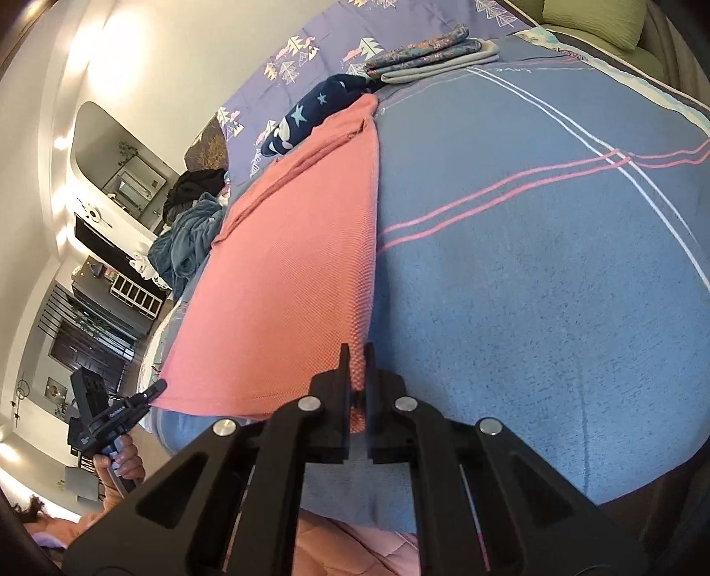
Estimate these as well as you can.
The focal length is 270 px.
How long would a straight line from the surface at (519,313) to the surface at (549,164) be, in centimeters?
11.2
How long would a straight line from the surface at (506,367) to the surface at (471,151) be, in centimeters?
16.9
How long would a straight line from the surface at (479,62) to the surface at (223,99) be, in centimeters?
155.5
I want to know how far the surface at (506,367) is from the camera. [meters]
0.097
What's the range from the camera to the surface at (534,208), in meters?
0.128
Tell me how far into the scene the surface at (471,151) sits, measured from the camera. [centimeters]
18.7
